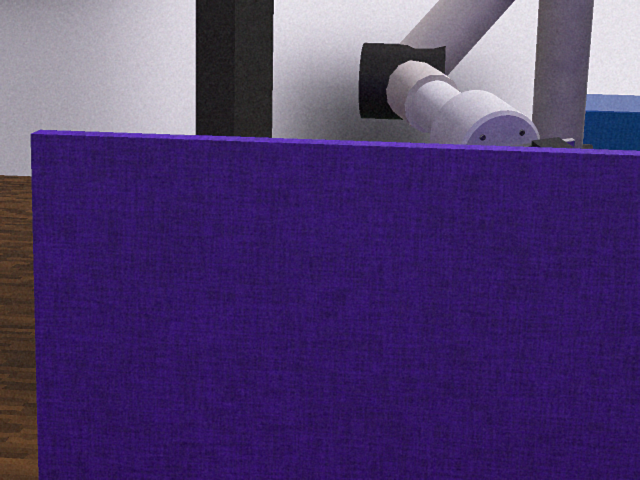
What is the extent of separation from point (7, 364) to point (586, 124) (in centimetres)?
202.9

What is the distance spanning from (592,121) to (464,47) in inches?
128.80

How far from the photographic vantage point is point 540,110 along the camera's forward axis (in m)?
1.433

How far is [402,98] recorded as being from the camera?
1.229 m

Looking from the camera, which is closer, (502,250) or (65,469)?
(502,250)

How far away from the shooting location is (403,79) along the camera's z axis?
1238 millimetres

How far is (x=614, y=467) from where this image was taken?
88.5 cm

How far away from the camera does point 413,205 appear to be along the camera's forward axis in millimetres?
864

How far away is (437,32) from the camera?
1274mm

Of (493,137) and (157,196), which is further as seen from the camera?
(493,137)

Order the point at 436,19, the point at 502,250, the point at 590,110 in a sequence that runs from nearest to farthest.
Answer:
the point at 502,250 < the point at 436,19 < the point at 590,110

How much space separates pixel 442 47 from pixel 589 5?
0.621 feet

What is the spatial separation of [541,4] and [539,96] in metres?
0.099

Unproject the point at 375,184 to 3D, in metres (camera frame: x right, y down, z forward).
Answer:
(0.034, -0.034, 0.864)

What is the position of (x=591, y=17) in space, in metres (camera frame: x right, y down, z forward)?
(0.269, -0.221, 1.383)

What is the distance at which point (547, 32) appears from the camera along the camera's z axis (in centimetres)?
138.4

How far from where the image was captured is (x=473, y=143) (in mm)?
1098

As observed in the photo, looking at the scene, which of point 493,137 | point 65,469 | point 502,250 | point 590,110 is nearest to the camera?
point 502,250

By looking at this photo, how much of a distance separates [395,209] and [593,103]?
12.854ft

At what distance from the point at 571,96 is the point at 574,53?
0.048 meters

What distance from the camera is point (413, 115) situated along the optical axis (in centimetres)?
122.2

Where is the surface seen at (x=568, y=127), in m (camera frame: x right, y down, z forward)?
(0.255, -0.115, 1.432)

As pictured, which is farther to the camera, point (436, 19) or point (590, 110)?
point (590, 110)
